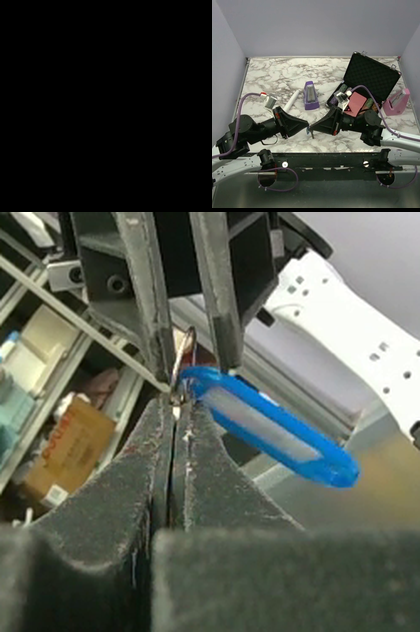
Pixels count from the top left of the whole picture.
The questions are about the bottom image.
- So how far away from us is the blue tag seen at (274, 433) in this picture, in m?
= 0.158
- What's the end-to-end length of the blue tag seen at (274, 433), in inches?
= 1.9
